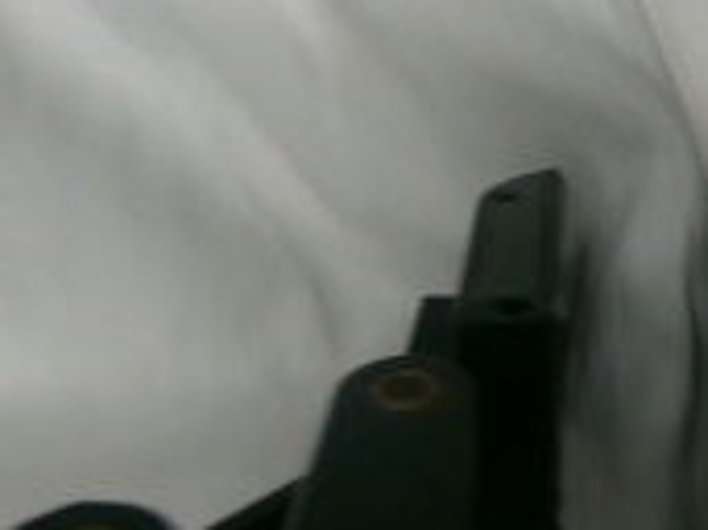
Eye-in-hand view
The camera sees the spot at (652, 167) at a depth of 10.4 centimeters.
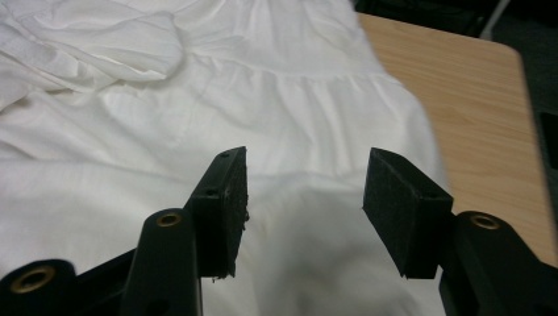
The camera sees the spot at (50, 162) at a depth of 25.3 centimeters.
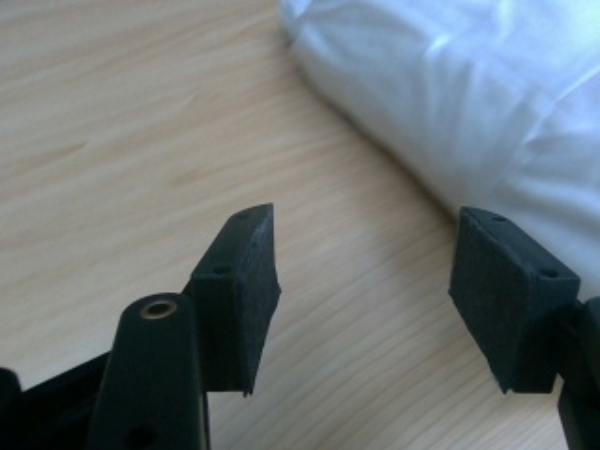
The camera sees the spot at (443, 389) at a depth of 16.8 centimeters.
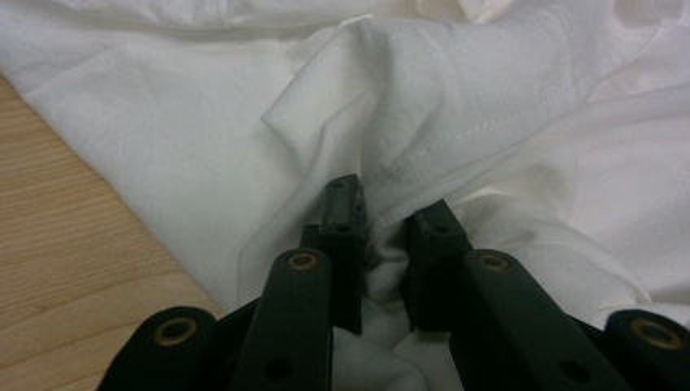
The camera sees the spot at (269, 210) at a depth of 11.4 centimeters.
